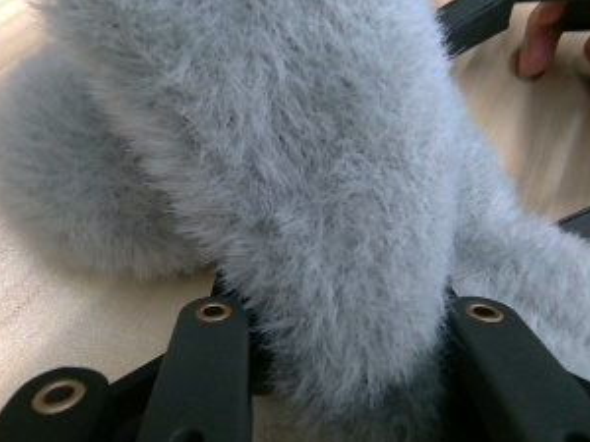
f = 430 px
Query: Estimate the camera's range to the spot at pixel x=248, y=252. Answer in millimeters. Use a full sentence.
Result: Relative to the camera, the spot at pixel x=248, y=252 sits at a depth of 71 mm.
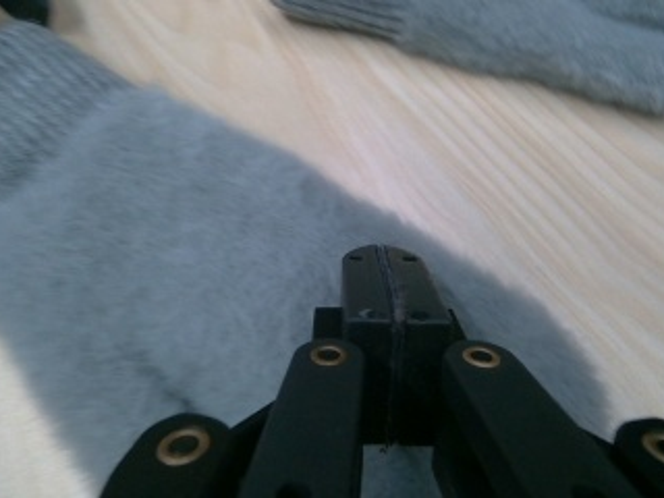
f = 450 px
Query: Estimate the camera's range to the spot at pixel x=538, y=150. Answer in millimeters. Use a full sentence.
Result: Relative to the camera, the spot at pixel x=538, y=150 sits at a depth of 163 mm.
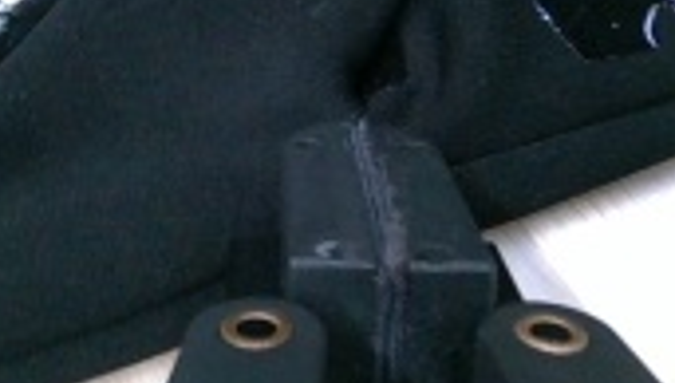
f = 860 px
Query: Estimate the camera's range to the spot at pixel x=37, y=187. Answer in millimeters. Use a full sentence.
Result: Relative to the camera, the spot at pixel x=37, y=187 sits at a depth of 111 mm.
